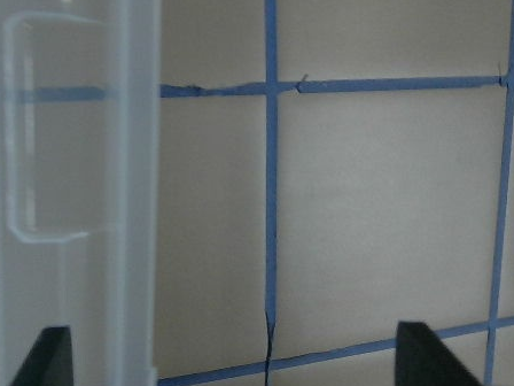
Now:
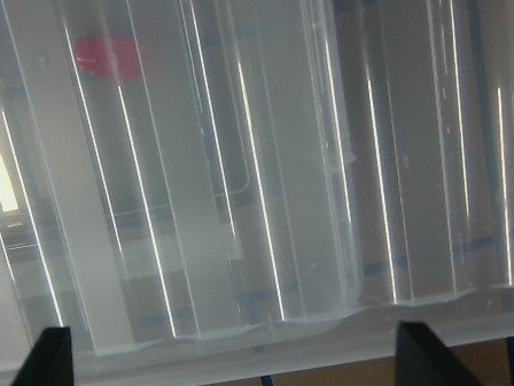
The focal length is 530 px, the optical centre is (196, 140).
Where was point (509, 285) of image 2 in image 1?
out of view
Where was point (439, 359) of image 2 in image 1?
on the gripper
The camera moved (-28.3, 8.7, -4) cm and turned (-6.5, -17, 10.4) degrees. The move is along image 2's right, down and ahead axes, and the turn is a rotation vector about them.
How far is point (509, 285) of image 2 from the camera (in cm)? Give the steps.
Same point in image 1: out of view, so can't triangulate
Estimated depth: about 49.3 cm
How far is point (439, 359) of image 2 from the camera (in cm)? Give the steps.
Same point in image 1: it moves with the camera, so can't triangulate
Estimated depth: about 12.4 cm
